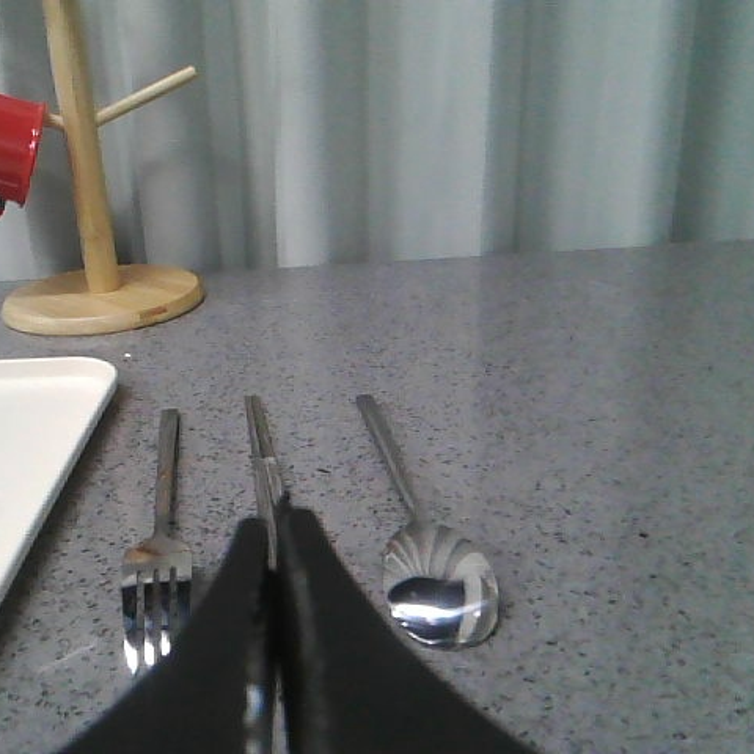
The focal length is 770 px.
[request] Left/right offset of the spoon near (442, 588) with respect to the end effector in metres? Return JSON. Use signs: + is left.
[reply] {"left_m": -0.053}
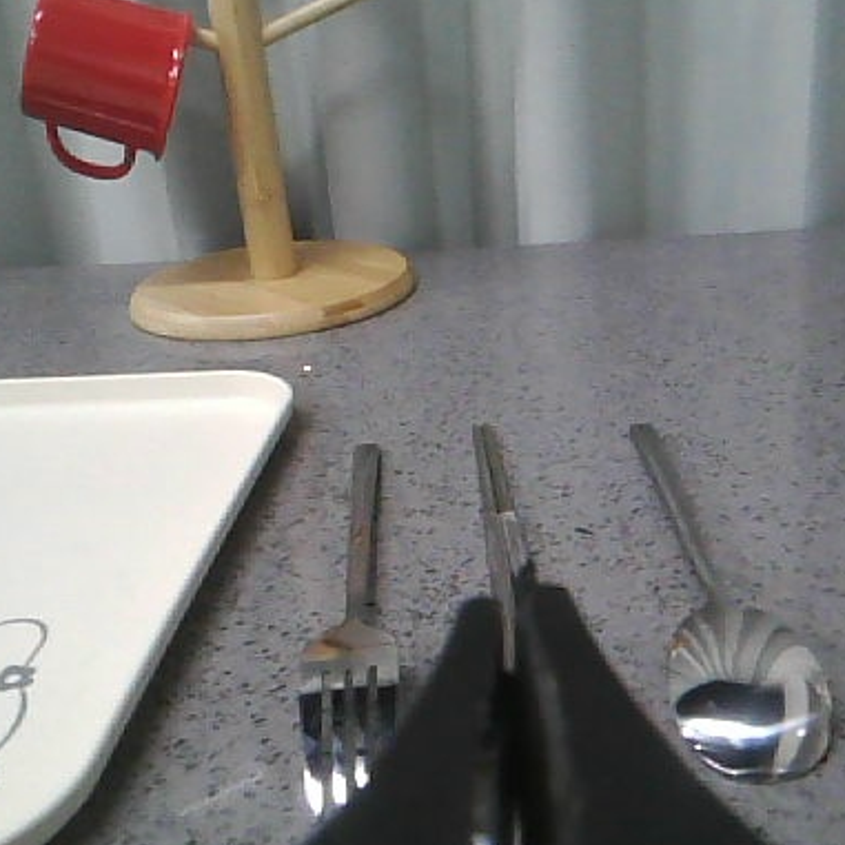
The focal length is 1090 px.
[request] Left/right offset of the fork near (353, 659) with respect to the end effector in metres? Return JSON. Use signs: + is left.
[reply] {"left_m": 0.038}
